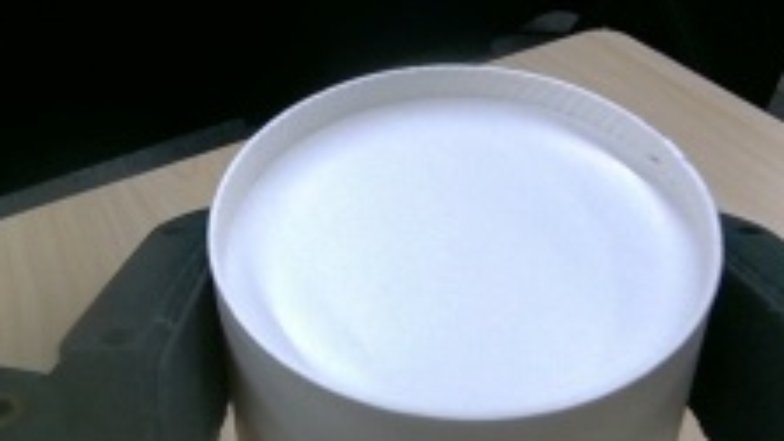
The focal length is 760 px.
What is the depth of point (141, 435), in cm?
6.9
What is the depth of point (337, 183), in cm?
9.1
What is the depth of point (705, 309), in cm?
7.4
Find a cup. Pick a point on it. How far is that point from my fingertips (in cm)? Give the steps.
Where the fingertips would meet: at (447, 256), depth ~ 11.2 cm
Cup: at (467, 239), depth ~ 8.5 cm
Forward = object depth - fingertip depth = 8.5 - 11.2 = -2.7 cm
Right of the fingertips ~ 0.0 cm
Down from the fingertips ~ -0.3 cm
Distance = sqrt(forward**2 + right**2 + down**2) = sqrt((-2.7)**2 + 0.0**2 + (-0.3)**2) = 2.7 cm
